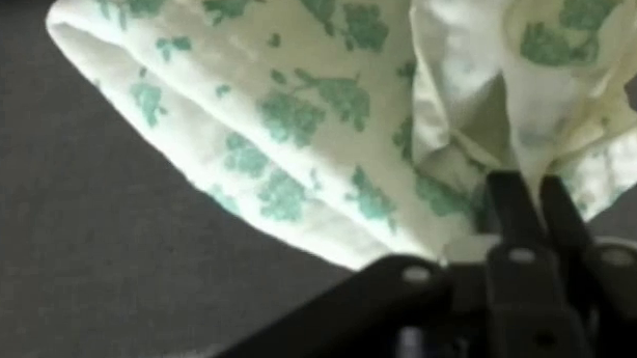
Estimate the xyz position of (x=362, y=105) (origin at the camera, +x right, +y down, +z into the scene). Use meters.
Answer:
(0.011, -0.017, 0.179)

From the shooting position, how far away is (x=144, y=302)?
56.5 centimetres

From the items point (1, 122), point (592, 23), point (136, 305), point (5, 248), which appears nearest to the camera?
point (592, 23)

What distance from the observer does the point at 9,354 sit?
0.56 metres

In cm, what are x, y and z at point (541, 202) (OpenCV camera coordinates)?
(4.5, 0.5, 15.0)

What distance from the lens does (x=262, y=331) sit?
10.8cm

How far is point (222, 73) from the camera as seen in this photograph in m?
0.18

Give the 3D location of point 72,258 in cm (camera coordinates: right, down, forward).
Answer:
(-18.3, 5.9, 59.5)

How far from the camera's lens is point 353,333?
0.348 feet

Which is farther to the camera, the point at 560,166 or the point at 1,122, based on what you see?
the point at 1,122

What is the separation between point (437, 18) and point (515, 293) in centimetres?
7.4

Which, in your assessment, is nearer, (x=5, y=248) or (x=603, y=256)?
(x=603, y=256)

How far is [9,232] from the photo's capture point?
615mm

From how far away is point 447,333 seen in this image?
12.2 centimetres

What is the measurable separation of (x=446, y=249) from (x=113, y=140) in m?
0.53

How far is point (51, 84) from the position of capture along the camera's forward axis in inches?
27.44

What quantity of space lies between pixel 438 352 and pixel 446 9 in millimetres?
79

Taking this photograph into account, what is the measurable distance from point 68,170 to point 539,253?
567 mm

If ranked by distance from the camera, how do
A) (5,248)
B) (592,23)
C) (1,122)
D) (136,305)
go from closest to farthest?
(592,23) → (136,305) → (5,248) → (1,122)

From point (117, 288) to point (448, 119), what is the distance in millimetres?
452

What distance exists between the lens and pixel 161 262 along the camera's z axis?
0.58 m

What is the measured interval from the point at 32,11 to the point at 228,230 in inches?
12.98

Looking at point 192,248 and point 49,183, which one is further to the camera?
point 49,183
